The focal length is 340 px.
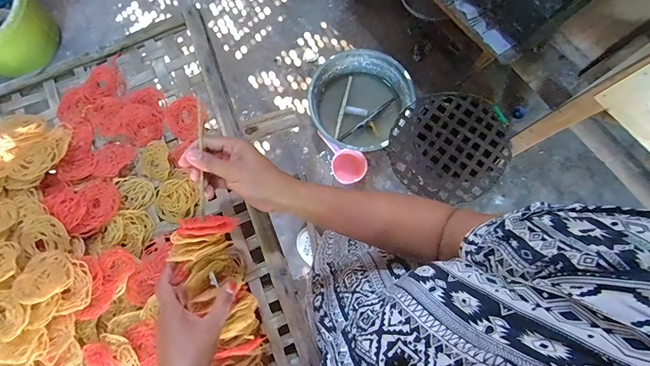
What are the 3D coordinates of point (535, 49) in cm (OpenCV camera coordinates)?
(89.8, -56.8, 143.4)

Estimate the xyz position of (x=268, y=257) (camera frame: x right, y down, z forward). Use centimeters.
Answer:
(-8.3, 10.8, 49.0)

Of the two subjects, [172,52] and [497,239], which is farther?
[172,52]

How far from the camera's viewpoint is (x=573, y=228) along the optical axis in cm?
26.0

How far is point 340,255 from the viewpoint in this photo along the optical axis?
69.7cm

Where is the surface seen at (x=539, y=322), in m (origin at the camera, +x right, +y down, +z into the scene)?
(0.145, 0.094, 0.227)

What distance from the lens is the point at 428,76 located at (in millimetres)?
1702

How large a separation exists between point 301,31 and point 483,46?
85.8 cm

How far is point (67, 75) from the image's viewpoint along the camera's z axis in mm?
563

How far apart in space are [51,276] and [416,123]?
43.38 inches

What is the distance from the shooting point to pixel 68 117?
0.539 metres

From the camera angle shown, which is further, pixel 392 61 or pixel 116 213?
pixel 392 61

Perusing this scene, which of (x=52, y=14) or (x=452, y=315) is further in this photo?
(x=52, y=14)

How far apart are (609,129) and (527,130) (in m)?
0.224

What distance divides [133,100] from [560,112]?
104.9 centimetres

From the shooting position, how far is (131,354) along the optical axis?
461 millimetres

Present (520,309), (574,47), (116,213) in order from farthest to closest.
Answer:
(574,47)
(116,213)
(520,309)

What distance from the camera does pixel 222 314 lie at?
38.6cm

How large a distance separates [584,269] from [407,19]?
1.566 meters

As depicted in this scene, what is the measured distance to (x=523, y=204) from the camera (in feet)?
4.583

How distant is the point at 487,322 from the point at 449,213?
184 mm

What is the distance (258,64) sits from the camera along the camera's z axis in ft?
5.212

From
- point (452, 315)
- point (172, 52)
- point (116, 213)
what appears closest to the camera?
point (452, 315)
